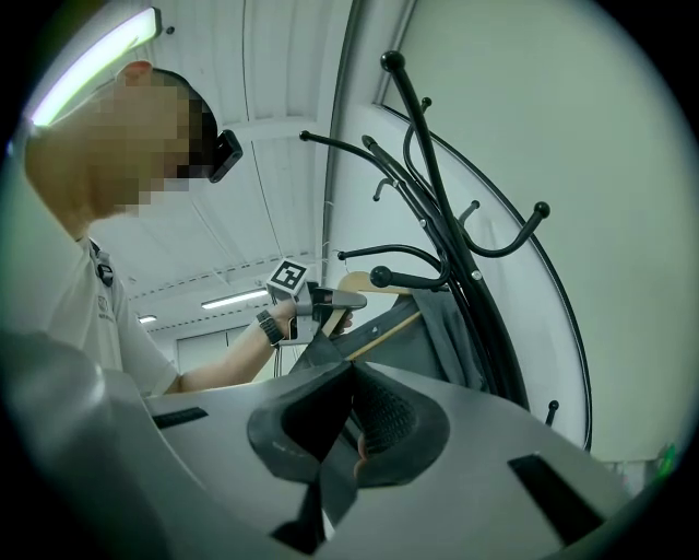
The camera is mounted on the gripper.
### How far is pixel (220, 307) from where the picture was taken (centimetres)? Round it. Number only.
336

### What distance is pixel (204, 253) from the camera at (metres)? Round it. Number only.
1.76

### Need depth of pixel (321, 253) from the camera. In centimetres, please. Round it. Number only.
239

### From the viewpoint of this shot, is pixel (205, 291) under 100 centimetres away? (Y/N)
N

